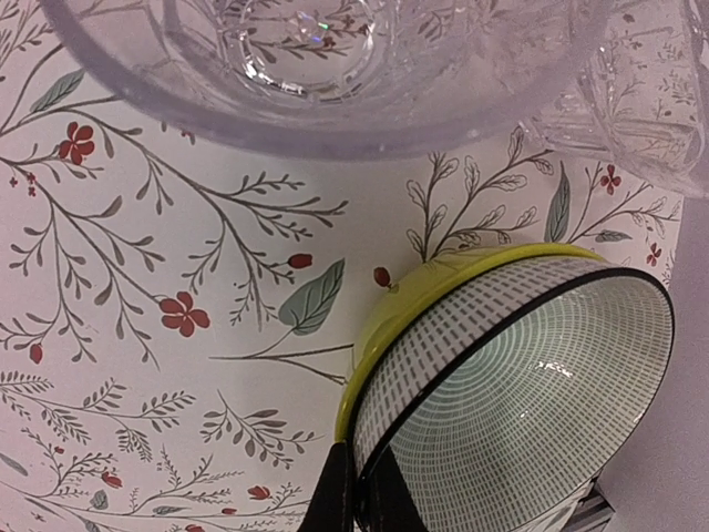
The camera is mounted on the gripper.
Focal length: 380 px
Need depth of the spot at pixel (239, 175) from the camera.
4.7 inches
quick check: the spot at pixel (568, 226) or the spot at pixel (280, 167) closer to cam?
the spot at pixel (280, 167)
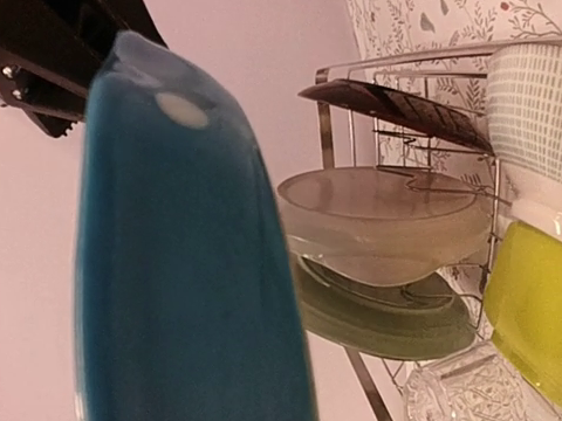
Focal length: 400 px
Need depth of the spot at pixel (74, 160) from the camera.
21.1 inches
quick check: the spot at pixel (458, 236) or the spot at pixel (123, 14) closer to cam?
the spot at pixel (123, 14)
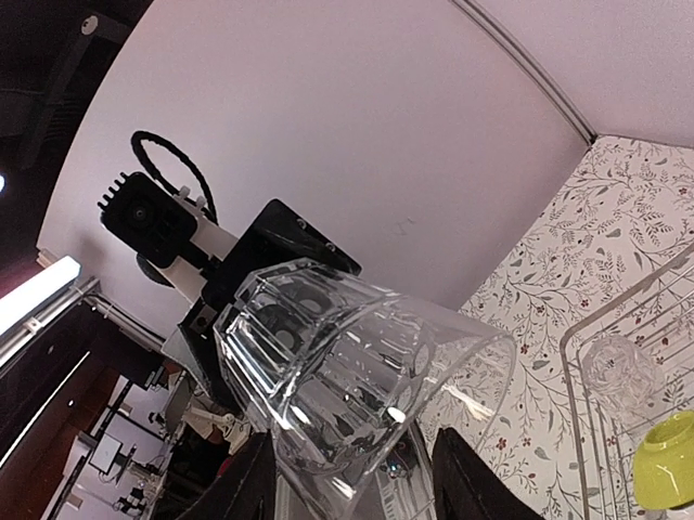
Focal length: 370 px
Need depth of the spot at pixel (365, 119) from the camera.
27.2 inches
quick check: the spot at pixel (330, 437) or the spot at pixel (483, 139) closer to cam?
the spot at pixel (330, 437)
